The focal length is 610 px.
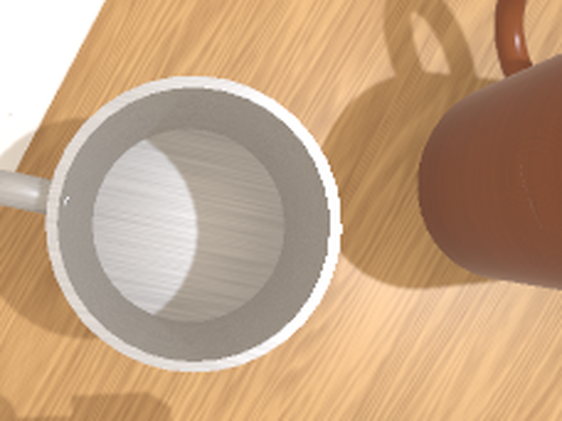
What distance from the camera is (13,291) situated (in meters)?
0.227

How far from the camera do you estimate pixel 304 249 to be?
20.2 centimetres

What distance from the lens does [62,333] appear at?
0.755ft

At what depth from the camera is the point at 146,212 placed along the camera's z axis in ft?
0.766

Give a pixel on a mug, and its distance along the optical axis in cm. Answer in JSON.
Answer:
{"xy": [183, 222], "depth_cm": 23.6}
